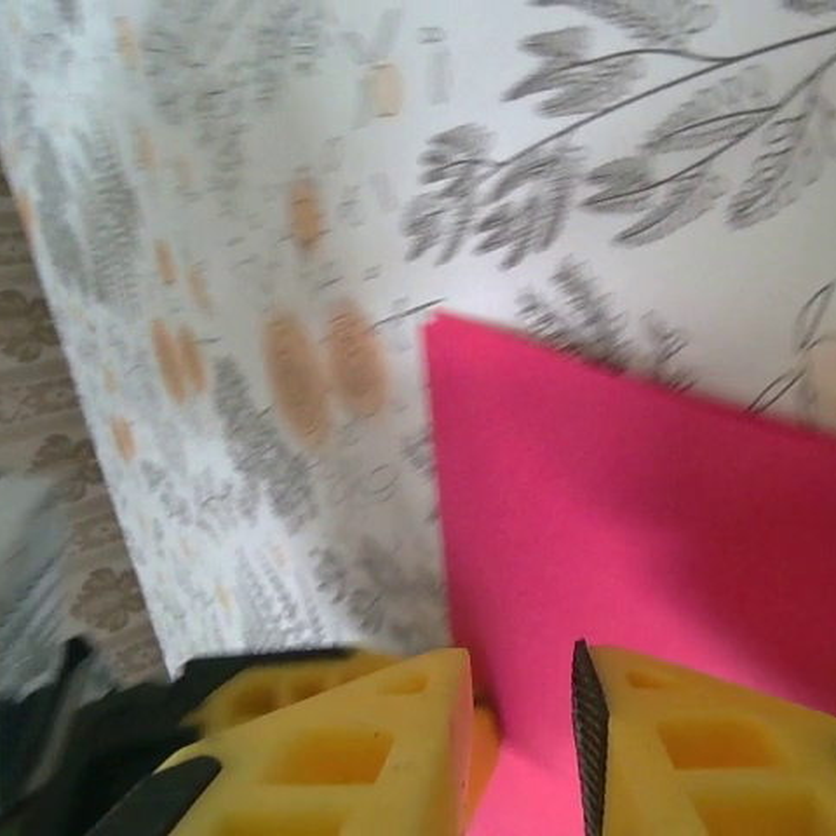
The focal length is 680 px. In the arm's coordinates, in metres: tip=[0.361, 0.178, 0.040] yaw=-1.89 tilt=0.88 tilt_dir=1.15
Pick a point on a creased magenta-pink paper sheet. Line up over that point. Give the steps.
Creased magenta-pink paper sheet: at (685, 530)
Spot straight below the gripper: (655, 598)
Offset right in the picture ≈ 0.004 m
Offset up in the picture ≈ 0.015 m
Picture right, in the arm's axes = (cos(yaw), sin(yaw)) = (cos(-1.89), sin(-1.89)) = (-0.314, -0.949)
Picture up, in the arm's axes = (-sin(yaw), cos(yaw)) = (0.949, -0.314)
Move = offset right * picture right + offset up * picture up = 0.004 * (-0.314, -0.949) + 0.015 * (0.949, -0.314) = (0.013, -0.009) m
Target = tip + move = (0.361, 0.178) + (0.013, -0.009) = (0.374, 0.169) m
Distance to move = sqrt(0.013^2 + (-0.009)^2) = 0.016 m
Lined up to begin with (within 0.02 m)? 0.016 < 0.02, so yes
